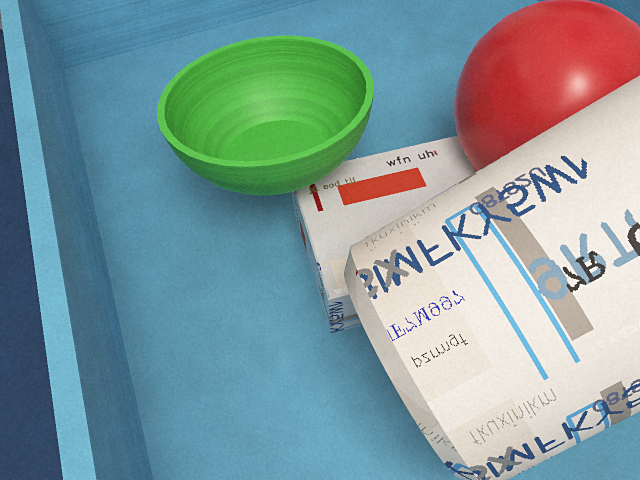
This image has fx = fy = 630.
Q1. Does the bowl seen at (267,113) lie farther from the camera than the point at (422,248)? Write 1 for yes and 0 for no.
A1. 1

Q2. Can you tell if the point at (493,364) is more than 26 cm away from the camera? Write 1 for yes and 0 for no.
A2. 0

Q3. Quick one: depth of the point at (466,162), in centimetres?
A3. 27.7 cm.

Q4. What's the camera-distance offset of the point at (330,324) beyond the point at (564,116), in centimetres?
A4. 3.4 cm.

